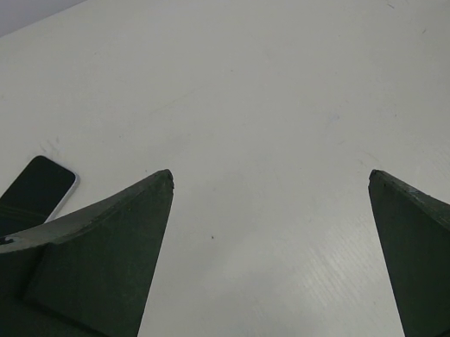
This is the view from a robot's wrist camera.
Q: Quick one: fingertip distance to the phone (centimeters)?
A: 38.3 centimetres
